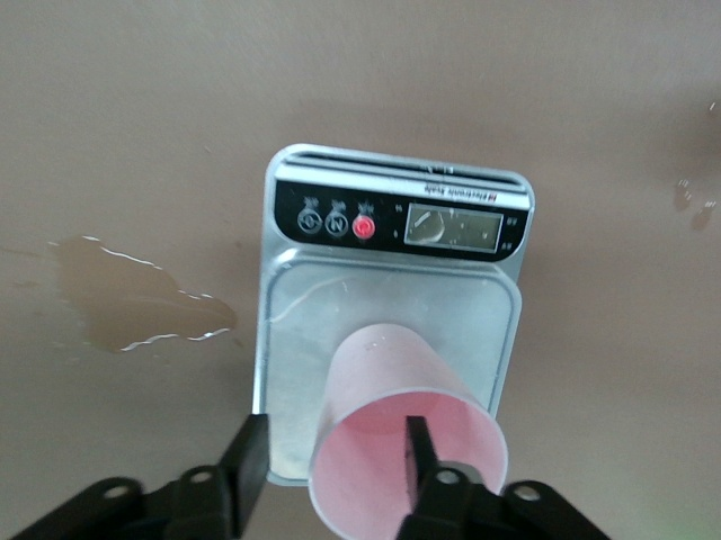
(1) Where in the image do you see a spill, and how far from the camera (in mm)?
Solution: x=133, y=305, 260 millimetres
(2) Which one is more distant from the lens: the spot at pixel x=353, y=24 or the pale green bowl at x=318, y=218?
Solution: Not in this picture
